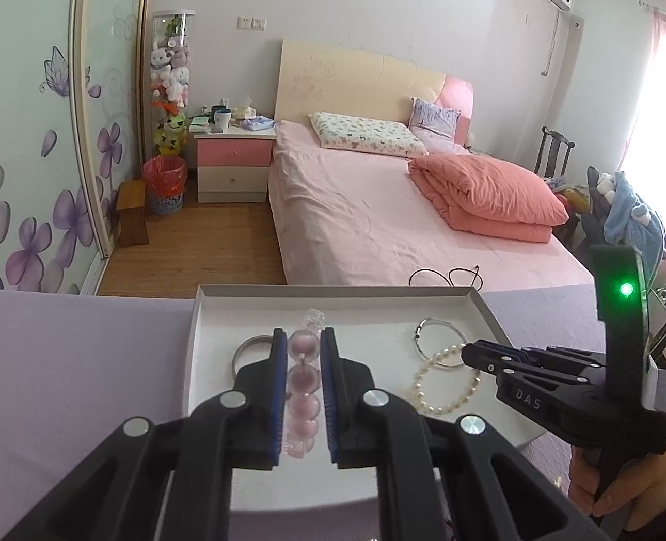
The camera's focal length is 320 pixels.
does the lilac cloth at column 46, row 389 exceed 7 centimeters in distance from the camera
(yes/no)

Yes.

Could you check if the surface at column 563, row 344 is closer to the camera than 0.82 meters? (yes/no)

Yes.

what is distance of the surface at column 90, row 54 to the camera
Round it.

0.77 meters.

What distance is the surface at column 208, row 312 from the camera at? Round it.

0.29 meters.

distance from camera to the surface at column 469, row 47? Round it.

1.82 meters.

